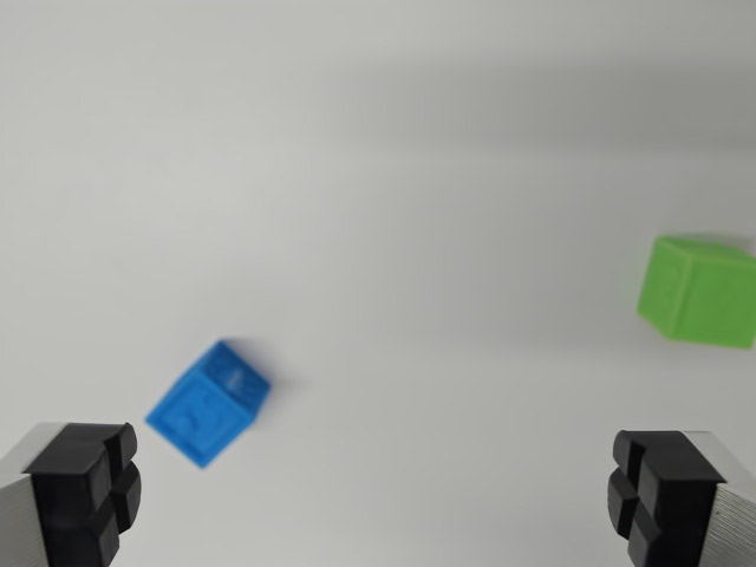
Query: Jaw opening for the blue cube located at [208, 403]?
Options: 8 centimetres | 32 centimetres | 20 centimetres | 12 centimetres
Result: 8 centimetres
Query: From the blue cube located at [208, 403], how far is the green cube located at [699, 291]?
Options: 19 centimetres | 32 centimetres
Result: 32 centimetres
Query: What distance separates the green cube located at [699, 291] from the camera?
Options: 21 centimetres | 12 centimetres | 37 centimetres
Result: 37 centimetres
